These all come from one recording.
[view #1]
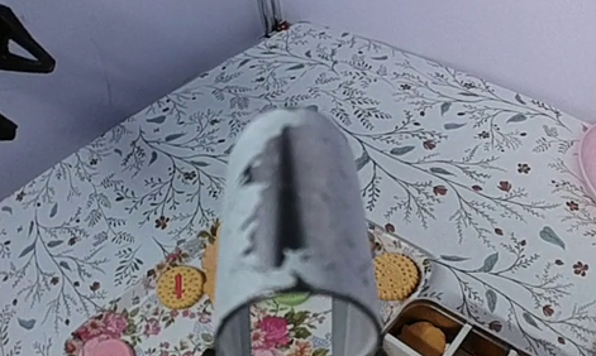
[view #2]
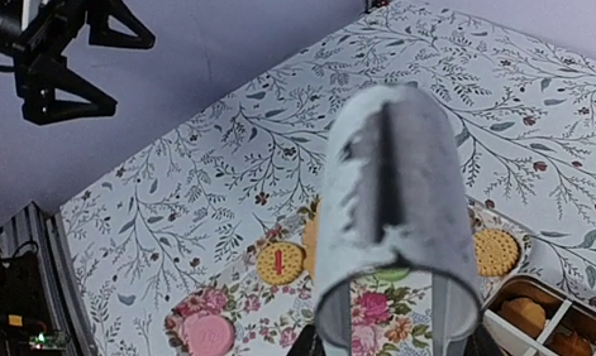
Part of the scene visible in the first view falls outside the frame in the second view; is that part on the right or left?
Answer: right
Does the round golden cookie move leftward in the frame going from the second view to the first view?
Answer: yes
